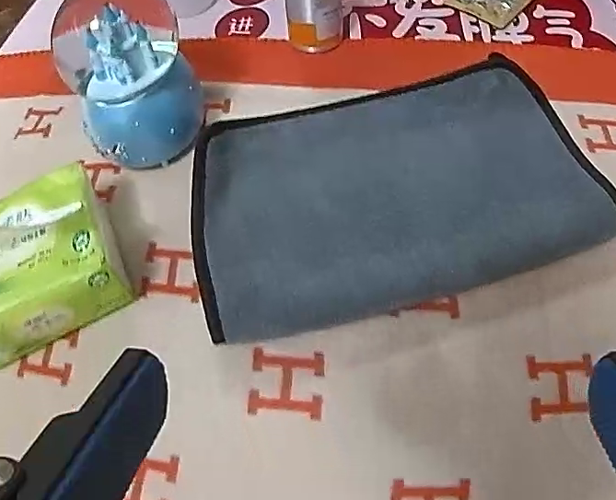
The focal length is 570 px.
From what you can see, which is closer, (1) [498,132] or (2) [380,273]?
(2) [380,273]

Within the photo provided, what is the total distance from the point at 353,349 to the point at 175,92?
227 mm

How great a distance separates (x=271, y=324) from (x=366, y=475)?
107 mm

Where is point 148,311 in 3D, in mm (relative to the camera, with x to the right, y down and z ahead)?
(-110, 43, 378)

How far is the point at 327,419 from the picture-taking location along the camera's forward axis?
33.0cm

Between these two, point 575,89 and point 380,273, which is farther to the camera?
point 575,89

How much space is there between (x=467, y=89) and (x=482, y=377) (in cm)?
23.8

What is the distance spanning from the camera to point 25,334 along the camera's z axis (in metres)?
0.342

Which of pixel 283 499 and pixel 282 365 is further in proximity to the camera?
pixel 282 365

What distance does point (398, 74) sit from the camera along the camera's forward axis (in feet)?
1.559

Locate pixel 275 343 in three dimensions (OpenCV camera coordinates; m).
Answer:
(-0.021, 0.060, 0.358)

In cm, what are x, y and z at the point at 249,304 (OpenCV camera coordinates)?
(-3.5, 3.3, 34.4)

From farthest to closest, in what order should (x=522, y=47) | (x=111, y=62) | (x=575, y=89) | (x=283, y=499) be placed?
(x=522, y=47) → (x=575, y=89) → (x=111, y=62) → (x=283, y=499)

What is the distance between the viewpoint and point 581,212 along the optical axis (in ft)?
1.167

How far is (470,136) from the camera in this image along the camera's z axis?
1.356 ft

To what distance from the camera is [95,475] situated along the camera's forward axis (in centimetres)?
8.6

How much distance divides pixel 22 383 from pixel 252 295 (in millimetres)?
181

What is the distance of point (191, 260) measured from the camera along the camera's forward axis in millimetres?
397

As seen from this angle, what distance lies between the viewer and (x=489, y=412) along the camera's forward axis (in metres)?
0.320

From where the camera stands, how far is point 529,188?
377 mm

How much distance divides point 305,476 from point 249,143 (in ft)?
0.827

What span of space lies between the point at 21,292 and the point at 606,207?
391 millimetres

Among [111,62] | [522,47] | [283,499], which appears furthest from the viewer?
[522,47]
